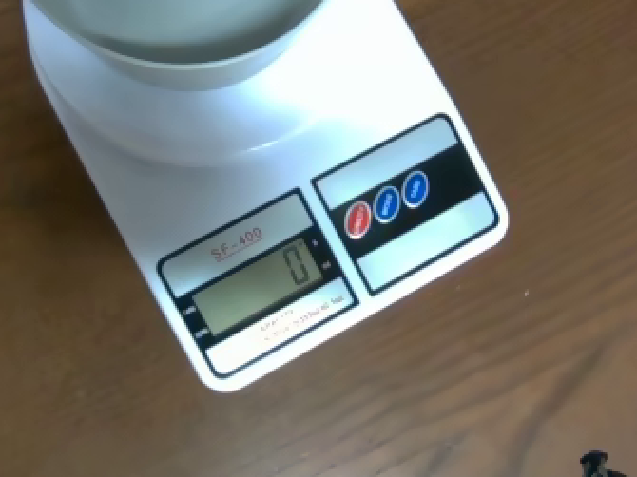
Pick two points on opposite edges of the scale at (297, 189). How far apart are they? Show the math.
True size ≈ 14.9 cm
Edge pixels: (108, 206), (415, 42)
Apparent size = √((415 - 108)² + (206 - 42)²) = 348 px
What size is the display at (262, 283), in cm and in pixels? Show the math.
True size ≈ 5.1 cm
Edge pixels: (202, 314), (313, 258)
Apparent size = √((313 - 202)² + (314 - 258)²) = 124 px
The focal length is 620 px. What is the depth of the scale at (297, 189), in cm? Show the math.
Distance from the camera = focal length × true size / apparent size = 620 × 14.9 / 348 = 26.5 cm
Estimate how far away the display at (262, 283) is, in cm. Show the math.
Distance from the camera = focal length × true size / apparent size = 620 × 5.1 / 124 = 25.5 cm
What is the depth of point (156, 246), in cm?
25.0
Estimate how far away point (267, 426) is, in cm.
26.7
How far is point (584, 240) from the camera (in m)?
0.29
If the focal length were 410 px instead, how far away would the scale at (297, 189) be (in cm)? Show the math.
Distance from the camera = focal length × true size / apparent size = 410 × 14.9 / 348 = 17.6 cm
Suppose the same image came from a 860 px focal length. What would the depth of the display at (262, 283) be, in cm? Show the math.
Distance from the camera = focal length × true size / apparent size = 860 × 5.1 / 124 = 35.4 cm
